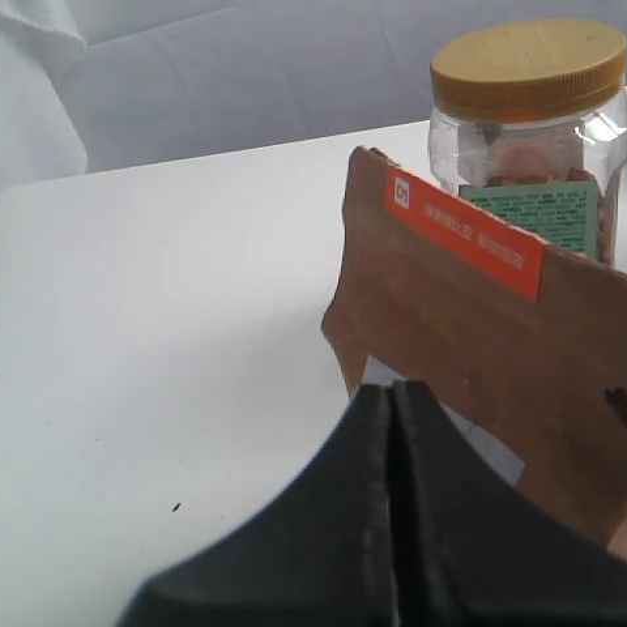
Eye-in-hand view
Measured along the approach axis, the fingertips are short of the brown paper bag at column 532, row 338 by 0.067 m.
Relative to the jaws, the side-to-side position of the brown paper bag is 0.041 m to the right.
